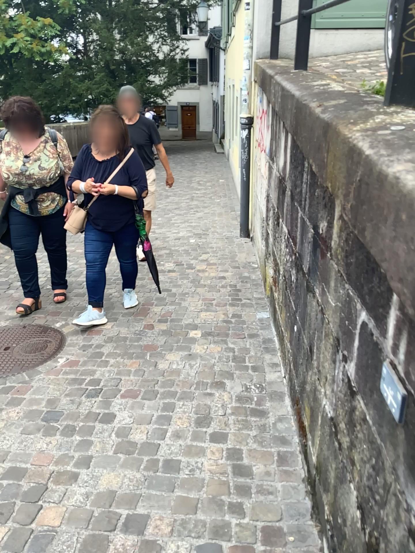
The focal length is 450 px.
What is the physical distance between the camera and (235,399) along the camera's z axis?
2363 millimetres

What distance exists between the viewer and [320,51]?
445 cm

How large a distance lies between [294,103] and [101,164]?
5.34 feet

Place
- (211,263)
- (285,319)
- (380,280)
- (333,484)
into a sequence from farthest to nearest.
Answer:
(211,263) > (285,319) > (333,484) > (380,280)

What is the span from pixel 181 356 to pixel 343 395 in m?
1.61

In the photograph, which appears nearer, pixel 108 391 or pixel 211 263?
pixel 108 391

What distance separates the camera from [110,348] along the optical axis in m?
2.94

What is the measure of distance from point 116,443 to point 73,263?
257 centimetres

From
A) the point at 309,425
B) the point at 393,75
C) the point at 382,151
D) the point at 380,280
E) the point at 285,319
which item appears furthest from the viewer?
the point at 285,319

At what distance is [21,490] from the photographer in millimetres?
1814

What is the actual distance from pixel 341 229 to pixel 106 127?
6.95 feet

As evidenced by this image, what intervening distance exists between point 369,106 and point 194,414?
1.62 m

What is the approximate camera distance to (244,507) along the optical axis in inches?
67.2

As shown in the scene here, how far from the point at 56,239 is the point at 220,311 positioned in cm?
137

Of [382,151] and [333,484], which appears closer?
[382,151]

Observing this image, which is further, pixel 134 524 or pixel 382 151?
pixel 134 524

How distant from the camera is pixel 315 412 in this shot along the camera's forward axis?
1.70m

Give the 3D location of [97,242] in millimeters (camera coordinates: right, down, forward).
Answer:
(-767, -200, 3189)

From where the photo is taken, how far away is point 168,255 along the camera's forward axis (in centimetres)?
473

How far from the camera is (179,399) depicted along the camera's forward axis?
93.6 inches

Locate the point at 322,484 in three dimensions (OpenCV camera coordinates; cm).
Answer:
(40, 74, 157)

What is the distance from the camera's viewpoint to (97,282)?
3.23m

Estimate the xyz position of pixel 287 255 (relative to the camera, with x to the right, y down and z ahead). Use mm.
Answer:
(461, -89, 2590)
